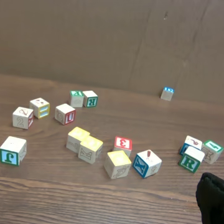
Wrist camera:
How far are the gripper fingertips from the scattered cubes @ x=91, y=149 (cm)? No need to be exact. Leave out the unit.
Answer:
23
